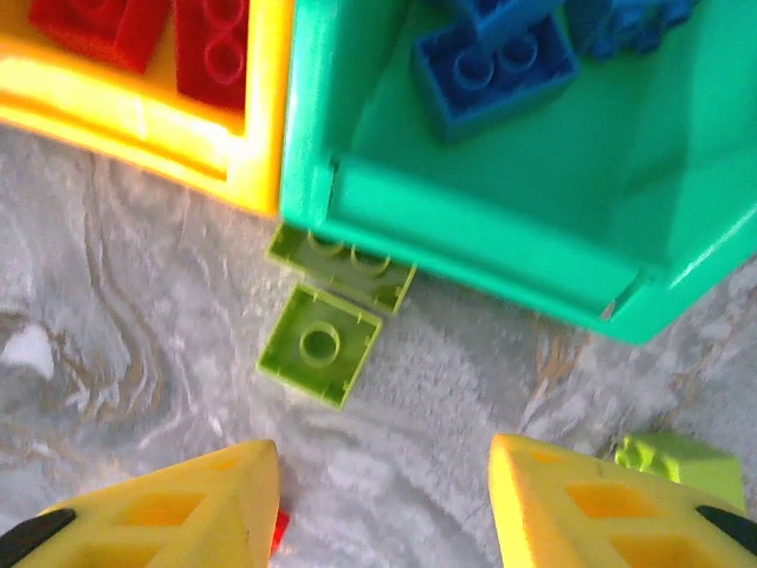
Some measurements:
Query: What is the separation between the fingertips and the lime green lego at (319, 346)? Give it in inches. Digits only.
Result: 2.6
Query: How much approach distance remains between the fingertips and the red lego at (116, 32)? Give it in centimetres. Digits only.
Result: 11.1
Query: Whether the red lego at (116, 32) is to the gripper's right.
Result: no
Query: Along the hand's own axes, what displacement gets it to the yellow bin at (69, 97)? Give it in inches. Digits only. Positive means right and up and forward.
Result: (-3.7, 2.5, 3.2)
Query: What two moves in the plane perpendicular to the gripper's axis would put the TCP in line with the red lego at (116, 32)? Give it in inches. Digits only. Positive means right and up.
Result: (-3.6, 3.3)
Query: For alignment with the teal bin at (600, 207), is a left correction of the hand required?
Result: no
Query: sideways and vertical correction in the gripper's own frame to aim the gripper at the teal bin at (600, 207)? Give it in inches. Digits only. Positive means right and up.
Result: (3.2, 1.0)
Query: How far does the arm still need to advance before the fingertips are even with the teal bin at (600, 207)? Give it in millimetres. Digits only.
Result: 97
